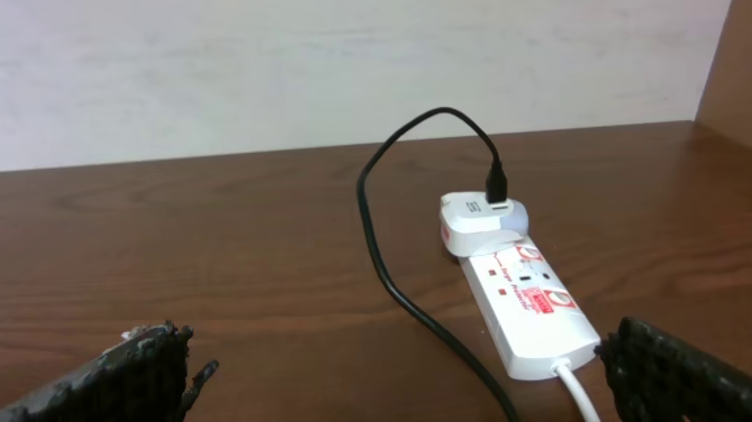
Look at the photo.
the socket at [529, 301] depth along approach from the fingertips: 179 mm
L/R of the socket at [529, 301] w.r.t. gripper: Right
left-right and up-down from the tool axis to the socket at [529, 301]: 100 mm to the right, 117 mm down
